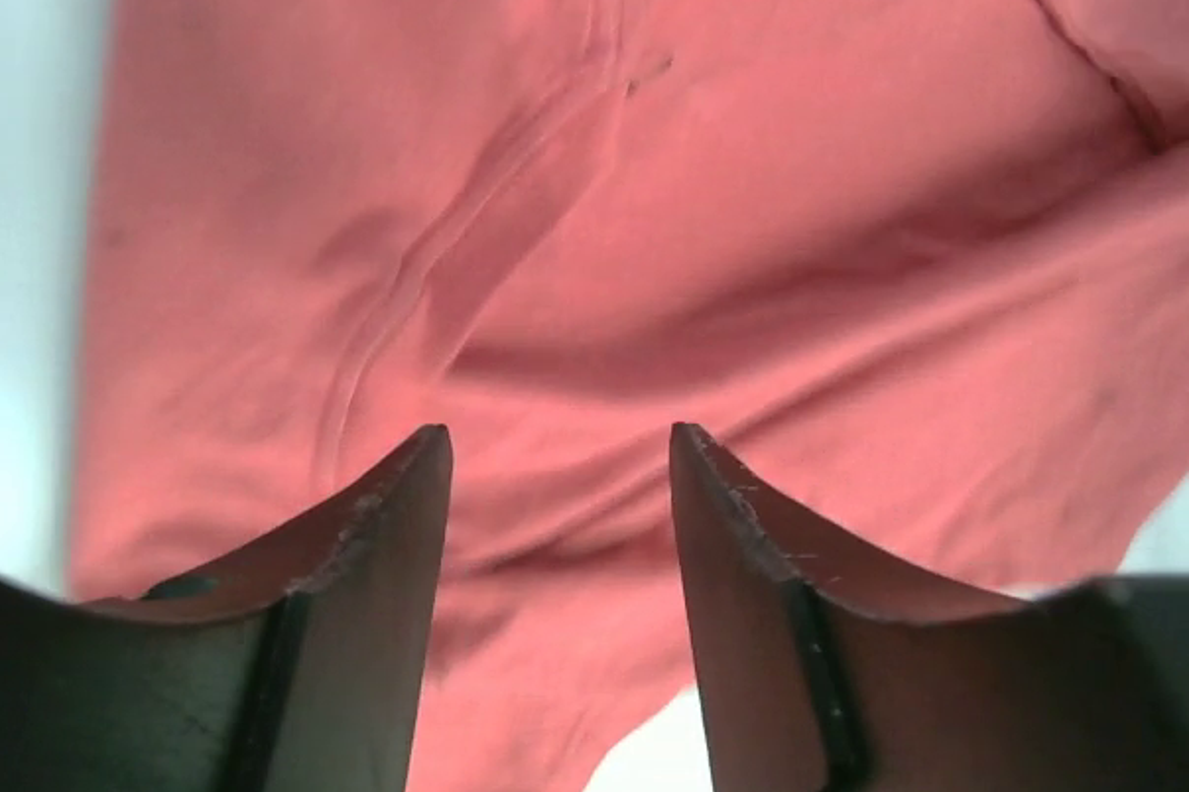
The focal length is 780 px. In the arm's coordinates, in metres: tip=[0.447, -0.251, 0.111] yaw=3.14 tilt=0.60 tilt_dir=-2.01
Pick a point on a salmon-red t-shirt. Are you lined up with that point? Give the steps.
Salmon-red t-shirt: pixel (717, 168)
Going straight down, the gripper lands at: (475, 297)
Offset right in the image ≈ 0.076 m
Offset up in the image ≈ 0.033 m
Image right, in the arm's axes = (cos(yaw), sin(yaw)) = (cos(3.14), sin(3.14)) = (-1.000, 0.002)
Image up, in the arm's axes = (-sin(yaw), cos(yaw)) = (-0.002, -1.000)
Move = offset right × image right + offset up × image up = 0.076 × (-1.000, 0.002) + 0.033 × (-0.002, -1.000) = (-0.076, -0.033) m
Target = tip + move = (0.447, -0.251) + (-0.076, -0.033) = (0.371, -0.284) m
Length of the move = √((-0.076)² + (-0.033)²) = 0.083 m
Lined up (within 0.02 m)? 0.083 ≥ 0.02, so no
